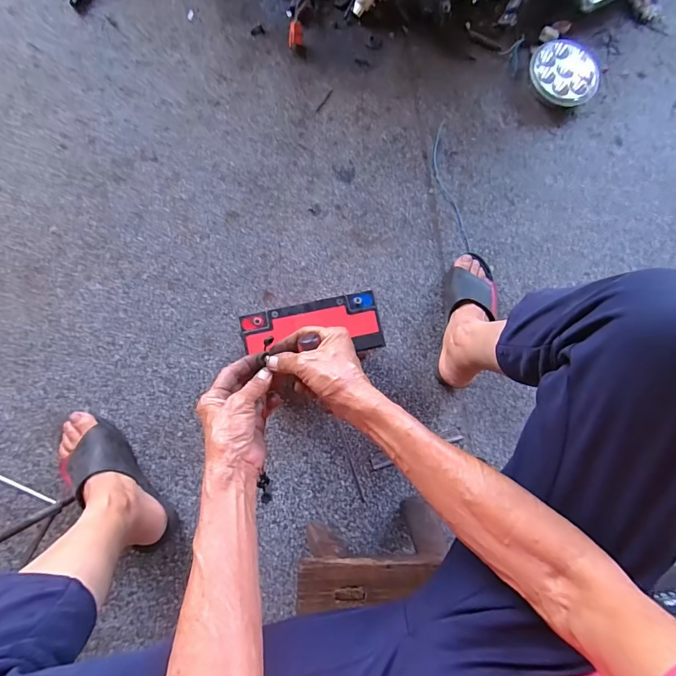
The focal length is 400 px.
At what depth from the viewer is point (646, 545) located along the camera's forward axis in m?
0.272

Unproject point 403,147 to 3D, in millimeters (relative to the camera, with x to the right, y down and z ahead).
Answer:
(120, -349, 735)

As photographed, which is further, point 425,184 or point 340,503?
point 425,184

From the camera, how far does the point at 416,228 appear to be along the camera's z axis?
0.719m

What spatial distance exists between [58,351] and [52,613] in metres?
0.439

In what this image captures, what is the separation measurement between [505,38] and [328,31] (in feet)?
1.110

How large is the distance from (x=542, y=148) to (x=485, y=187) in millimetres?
142

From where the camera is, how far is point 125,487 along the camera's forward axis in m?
0.538

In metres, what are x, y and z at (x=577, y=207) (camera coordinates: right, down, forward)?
(0.445, -0.243, 0.745)

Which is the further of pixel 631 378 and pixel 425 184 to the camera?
pixel 425 184

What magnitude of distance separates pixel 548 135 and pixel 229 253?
2.105 feet

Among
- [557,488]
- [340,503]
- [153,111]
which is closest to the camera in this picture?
[557,488]

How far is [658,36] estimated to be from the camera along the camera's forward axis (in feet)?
2.633

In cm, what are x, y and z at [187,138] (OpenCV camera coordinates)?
(-26.6, -35.4, 70.9)

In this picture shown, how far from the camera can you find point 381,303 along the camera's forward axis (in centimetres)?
69.7

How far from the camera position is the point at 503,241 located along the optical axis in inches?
28.70

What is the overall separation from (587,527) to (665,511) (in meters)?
0.050

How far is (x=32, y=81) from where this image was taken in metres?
0.696

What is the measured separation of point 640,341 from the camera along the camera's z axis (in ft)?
0.840

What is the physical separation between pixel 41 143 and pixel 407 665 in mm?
897

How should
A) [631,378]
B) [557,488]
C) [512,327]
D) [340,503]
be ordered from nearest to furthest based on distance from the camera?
[631,378] → [557,488] → [512,327] → [340,503]

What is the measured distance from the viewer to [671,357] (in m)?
0.246

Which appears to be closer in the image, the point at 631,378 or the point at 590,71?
the point at 631,378
